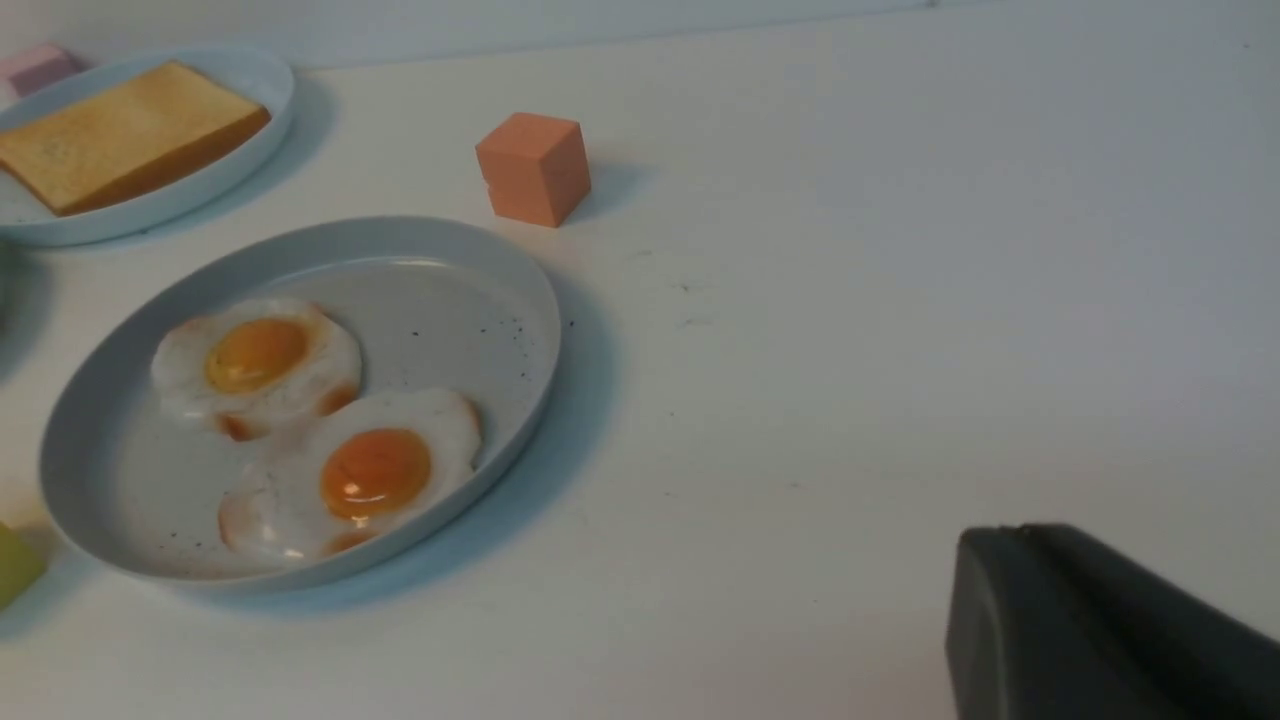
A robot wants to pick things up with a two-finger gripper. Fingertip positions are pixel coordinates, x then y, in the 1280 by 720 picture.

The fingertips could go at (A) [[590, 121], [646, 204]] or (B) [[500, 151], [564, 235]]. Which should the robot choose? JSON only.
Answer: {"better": "B", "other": "slips"}

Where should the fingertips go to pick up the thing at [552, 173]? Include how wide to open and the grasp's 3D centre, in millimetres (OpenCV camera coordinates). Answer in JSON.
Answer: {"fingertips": [[457, 224], [615, 152]], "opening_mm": 85, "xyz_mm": [-56, -88, 424]}

